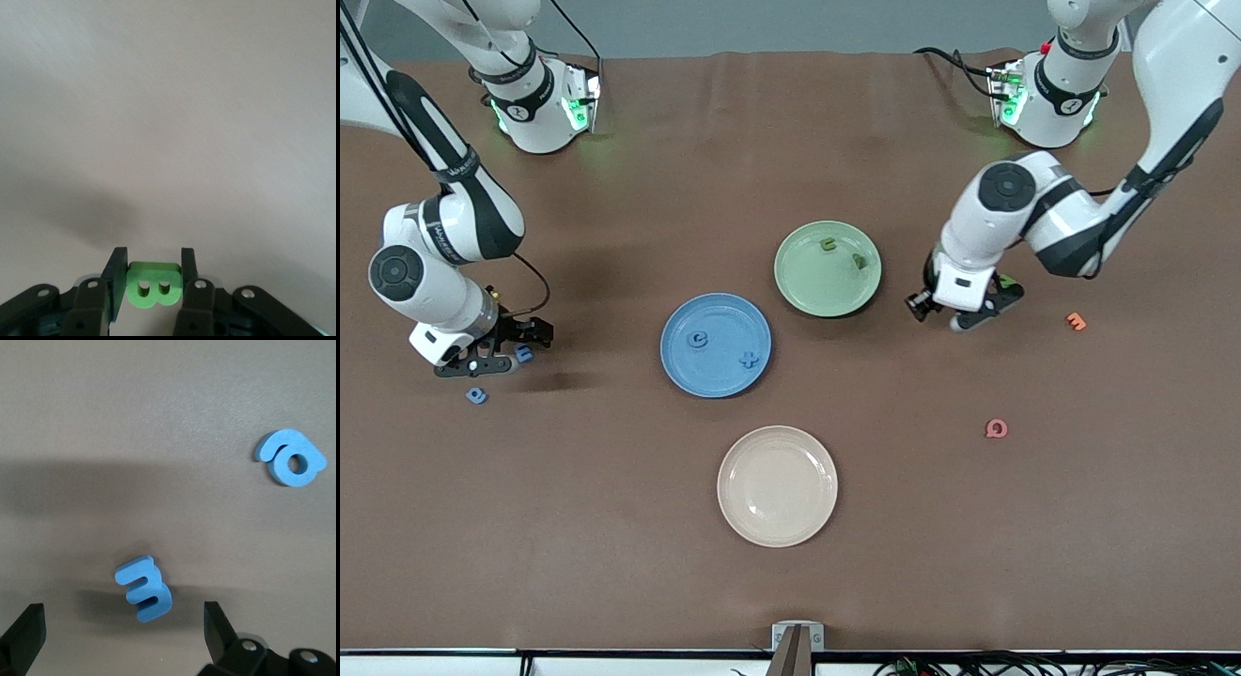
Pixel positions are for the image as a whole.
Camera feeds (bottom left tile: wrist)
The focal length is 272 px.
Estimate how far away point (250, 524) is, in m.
0.157
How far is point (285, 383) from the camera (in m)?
0.143
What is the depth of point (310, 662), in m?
0.092
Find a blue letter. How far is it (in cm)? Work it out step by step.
Location: (144, 589)
Endpoints: (130, 561), (159, 616)
Size in the image = √((159 − 130)² + (616 − 561)²) = 62 px
Actual size ≈ 3.7 cm
Distance from the camera = focal length × actual size ÷ size in the image = 272 × 3.7 ÷ 62 = 16.2 cm
